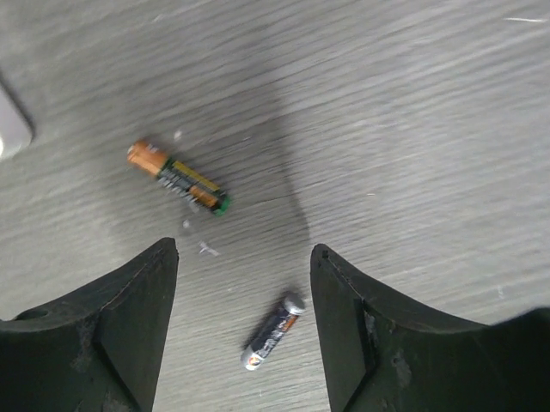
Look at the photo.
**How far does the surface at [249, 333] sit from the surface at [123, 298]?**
It's about 0.106 m.

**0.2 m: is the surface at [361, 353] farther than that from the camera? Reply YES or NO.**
NO.

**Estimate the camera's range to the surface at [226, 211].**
Roughly 0.156 m.

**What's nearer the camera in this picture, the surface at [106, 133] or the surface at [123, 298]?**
The closer one is the surface at [123, 298].

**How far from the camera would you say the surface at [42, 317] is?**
Maybe 0.068 m.

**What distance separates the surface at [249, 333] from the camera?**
Looks like 0.180 m.

